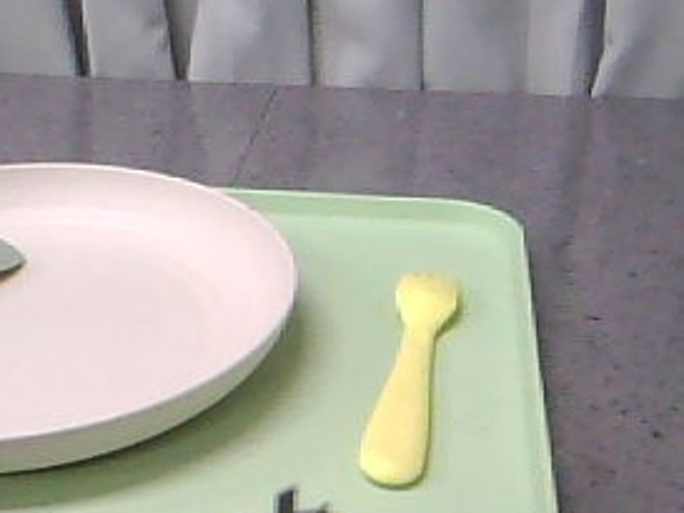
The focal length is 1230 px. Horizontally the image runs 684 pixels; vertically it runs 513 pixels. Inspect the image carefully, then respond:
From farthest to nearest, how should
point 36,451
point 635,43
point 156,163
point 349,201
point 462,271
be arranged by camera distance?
point 635,43 > point 156,163 > point 349,201 > point 462,271 > point 36,451

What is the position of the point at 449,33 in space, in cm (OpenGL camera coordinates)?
(6.5, 13.7, -76.8)

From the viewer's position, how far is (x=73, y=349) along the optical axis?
481 millimetres

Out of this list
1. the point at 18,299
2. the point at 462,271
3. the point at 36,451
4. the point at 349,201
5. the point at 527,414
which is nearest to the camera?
the point at 36,451

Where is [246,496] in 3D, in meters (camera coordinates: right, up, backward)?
(-0.031, -0.079, -0.402)

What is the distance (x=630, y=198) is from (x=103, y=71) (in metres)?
0.360

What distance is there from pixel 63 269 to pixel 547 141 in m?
0.298

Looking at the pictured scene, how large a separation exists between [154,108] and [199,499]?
0.392 m

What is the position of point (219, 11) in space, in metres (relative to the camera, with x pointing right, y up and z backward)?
(-0.078, 0.157, -0.786)

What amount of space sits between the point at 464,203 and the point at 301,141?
146 mm

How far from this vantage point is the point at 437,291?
1.691ft

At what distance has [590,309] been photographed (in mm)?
528

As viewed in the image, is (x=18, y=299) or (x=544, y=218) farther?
(x=544, y=218)

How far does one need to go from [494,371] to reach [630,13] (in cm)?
34.5

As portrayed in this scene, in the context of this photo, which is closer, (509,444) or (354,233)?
(509,444)

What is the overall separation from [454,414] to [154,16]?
436mm

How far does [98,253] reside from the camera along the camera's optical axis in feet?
1.794

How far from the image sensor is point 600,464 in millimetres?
428

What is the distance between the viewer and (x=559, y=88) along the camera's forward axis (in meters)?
0.771

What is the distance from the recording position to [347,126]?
2.375ft

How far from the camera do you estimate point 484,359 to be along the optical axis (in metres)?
0.482

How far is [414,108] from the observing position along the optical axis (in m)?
0.752

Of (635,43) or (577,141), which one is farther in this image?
(635,43)
